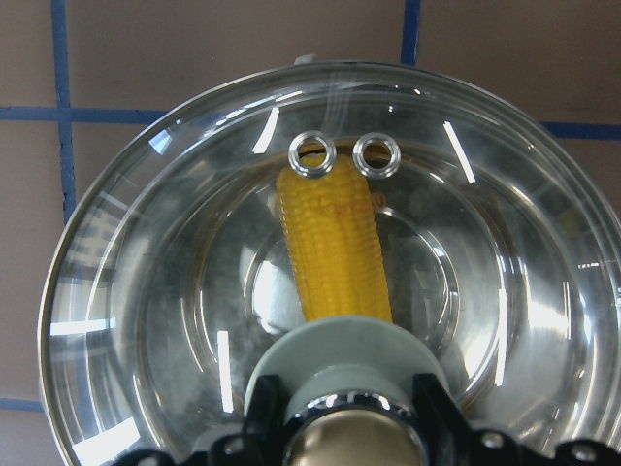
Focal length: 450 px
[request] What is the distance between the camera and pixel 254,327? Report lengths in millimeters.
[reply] 278 mm
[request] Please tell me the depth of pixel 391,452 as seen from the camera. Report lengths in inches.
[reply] 5 in
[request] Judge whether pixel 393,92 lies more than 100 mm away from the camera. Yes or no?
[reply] yes
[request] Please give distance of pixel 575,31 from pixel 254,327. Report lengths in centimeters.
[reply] 27 cm
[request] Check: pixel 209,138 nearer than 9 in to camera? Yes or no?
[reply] yes
